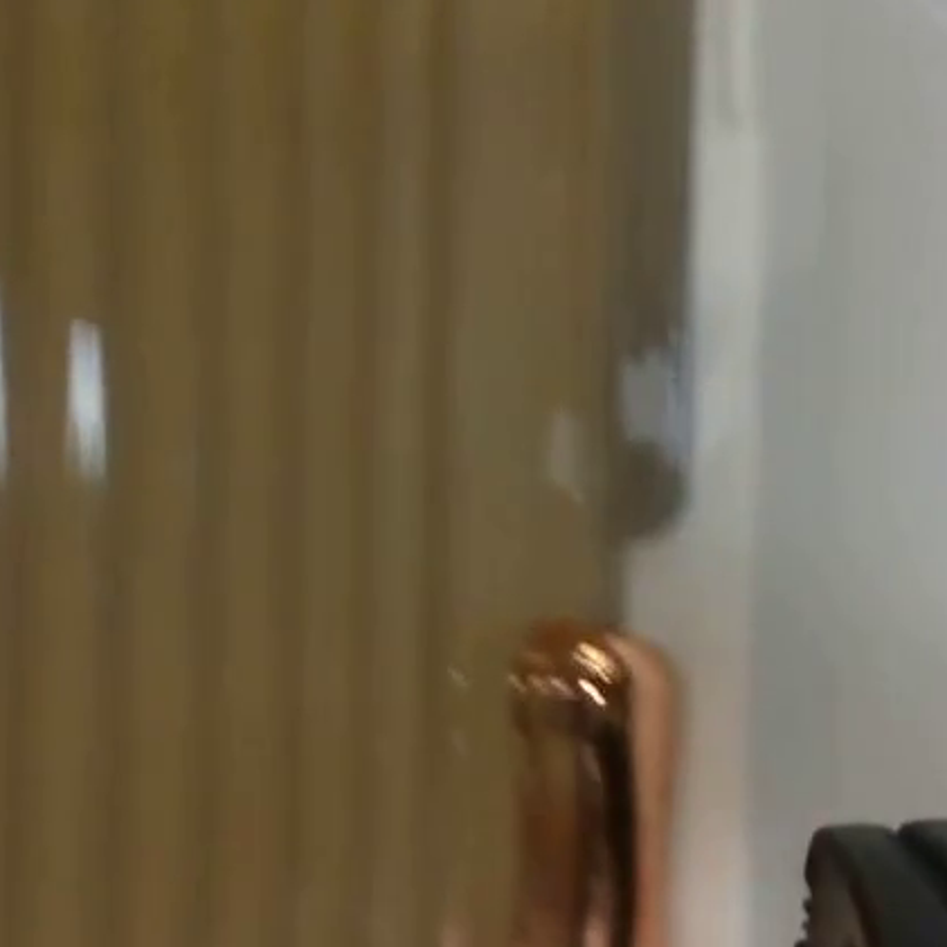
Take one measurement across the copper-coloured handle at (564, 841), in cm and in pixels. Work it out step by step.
True span ≈ 1.2 cm
Endpoints: (520, 840), (635, 843)
Span in pixels = sqrt((635 - 520)^2 + (843 - 840)^2) = 115 px
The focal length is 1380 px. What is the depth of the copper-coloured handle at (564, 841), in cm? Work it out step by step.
Distance from the camera = focal length * true span / span in pixels = 1380 * 1.2 / 115 = 14.4 cm
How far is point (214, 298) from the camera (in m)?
0.14
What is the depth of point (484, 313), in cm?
14.7
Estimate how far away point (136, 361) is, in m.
0.13
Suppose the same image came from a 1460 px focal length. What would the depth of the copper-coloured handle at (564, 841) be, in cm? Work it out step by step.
Distance from the camera = focal length * true span / span in pixels = 1460 * 1.2 / 115 = 15.2 cm
